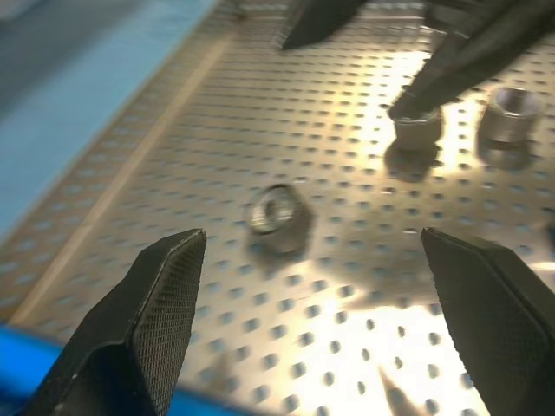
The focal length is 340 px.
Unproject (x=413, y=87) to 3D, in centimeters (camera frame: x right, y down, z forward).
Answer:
(4.7, -4.2, 11.6)

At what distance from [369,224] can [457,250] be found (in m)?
0.121

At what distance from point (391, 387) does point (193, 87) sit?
0.294 meters

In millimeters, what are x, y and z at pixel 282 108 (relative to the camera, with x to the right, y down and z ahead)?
(4, -86, 286)

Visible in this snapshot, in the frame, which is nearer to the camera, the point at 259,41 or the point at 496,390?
the point at 496,390

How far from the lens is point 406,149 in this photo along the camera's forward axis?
23.5cm

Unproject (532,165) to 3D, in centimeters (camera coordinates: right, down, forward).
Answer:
(16.4, -2.8, 21.5)

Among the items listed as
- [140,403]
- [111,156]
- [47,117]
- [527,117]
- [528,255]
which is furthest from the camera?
[47,117]

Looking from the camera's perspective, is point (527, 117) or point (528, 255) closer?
point (528, 255)

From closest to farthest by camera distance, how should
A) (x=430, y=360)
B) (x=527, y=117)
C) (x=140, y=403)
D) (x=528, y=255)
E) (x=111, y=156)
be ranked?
(x=140, y=403)
(x=430, y=360)
(x=528, y=255)
(x=527, y=117)
(x=111, y=156)

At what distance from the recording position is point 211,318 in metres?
0.184

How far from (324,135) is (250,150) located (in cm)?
5.8

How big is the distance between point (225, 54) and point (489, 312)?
0.357 meters

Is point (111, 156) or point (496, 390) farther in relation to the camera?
point (111, 156)

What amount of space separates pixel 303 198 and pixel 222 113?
0.122 metres

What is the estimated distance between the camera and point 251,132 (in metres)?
0.273

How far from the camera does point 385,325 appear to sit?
0.168 m

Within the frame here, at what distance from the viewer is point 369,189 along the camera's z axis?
0.221 m

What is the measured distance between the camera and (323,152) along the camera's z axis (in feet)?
0.811

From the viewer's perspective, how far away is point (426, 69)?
0.114m

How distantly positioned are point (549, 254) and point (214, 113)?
25.6 cm

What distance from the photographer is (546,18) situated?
0.104 metres

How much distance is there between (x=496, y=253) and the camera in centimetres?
7.4
